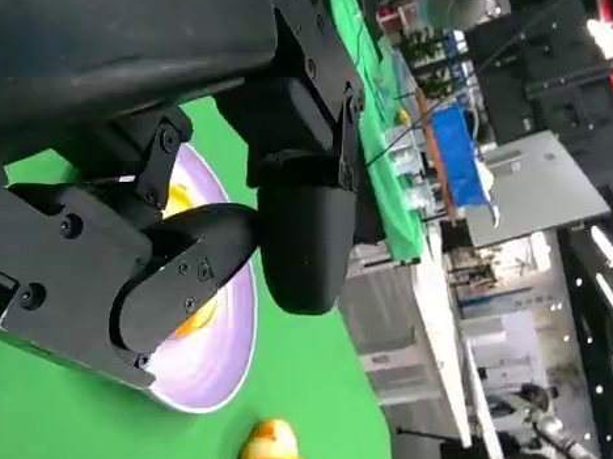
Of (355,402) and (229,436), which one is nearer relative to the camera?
(229,436)

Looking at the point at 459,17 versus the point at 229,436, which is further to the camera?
the point at 459,17

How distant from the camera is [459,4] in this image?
1.544 m

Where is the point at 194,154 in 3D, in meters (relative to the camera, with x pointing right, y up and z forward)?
(-0.087, 0.058, 0.395)

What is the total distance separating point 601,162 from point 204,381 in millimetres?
2470

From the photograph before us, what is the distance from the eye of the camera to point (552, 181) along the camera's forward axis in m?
1.611

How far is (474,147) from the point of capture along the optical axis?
3.879 feet

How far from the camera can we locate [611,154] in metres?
2.336

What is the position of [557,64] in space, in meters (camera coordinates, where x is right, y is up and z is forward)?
(1.162, 0.769, 2.387)

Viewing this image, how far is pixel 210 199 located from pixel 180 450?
0.620ft

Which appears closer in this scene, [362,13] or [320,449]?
[320,449]

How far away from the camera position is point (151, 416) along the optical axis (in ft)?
1.018

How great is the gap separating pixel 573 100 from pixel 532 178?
0.980m

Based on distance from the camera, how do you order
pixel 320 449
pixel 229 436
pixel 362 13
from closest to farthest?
pixel 229 436
pixel 320 449
pixel 362 13

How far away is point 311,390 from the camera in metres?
0.565

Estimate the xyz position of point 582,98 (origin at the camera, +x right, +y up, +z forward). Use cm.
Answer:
(126.0, 60.2, 236.5)

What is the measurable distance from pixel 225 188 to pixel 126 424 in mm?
256

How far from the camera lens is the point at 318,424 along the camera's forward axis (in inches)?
22.01

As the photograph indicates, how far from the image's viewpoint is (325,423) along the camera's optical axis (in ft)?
1.895

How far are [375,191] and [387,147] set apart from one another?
0.100m

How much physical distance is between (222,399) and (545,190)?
58.39 inches

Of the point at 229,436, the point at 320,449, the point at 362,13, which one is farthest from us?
the point at 362,13

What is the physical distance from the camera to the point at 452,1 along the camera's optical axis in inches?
61.43
